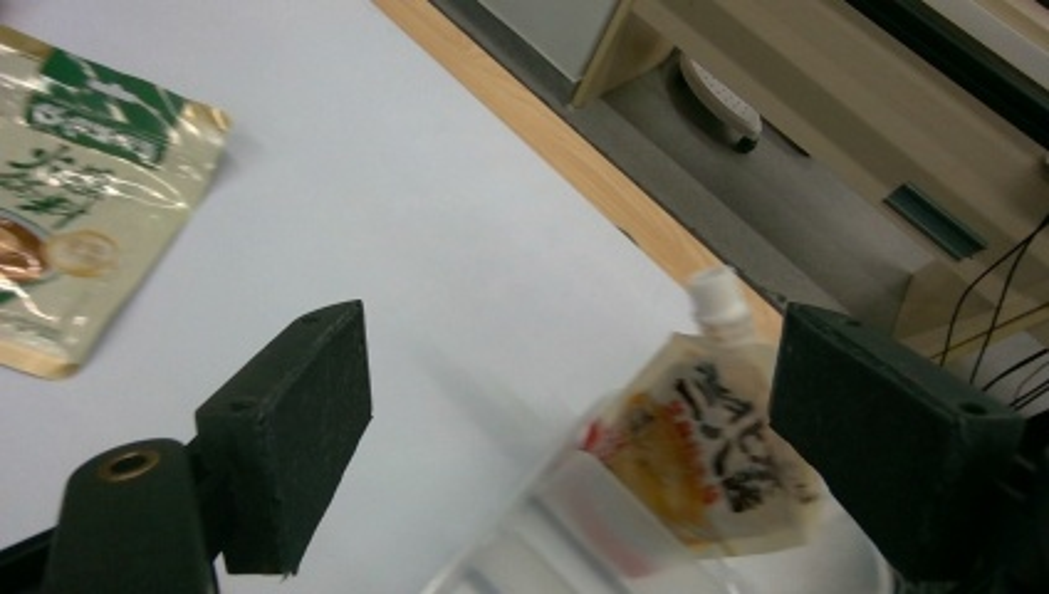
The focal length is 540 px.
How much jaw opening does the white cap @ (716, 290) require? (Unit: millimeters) 18 mm
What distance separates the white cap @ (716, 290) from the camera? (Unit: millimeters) 192 mm
